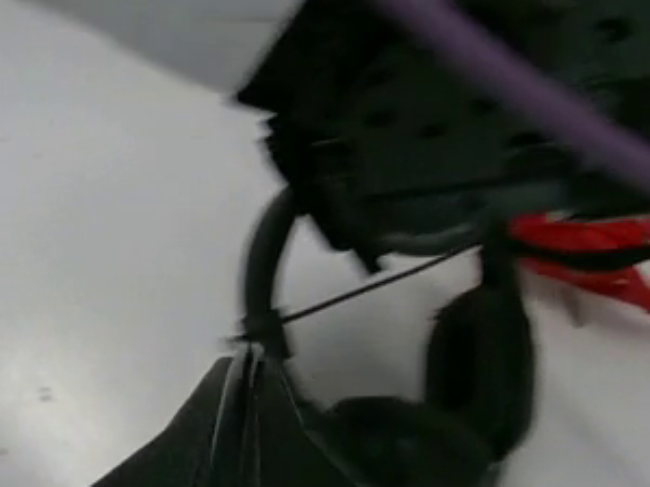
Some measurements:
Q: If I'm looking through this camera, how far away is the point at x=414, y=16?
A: 16.7 cm.
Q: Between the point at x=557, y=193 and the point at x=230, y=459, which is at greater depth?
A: The point at x=557, y=193.
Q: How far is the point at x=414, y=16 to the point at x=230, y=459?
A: 10.3 cm.
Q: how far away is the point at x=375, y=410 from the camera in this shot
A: 42.3 cm.
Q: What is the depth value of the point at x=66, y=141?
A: 57.6 cm.
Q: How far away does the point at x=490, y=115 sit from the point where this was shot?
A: 20.6 cm.
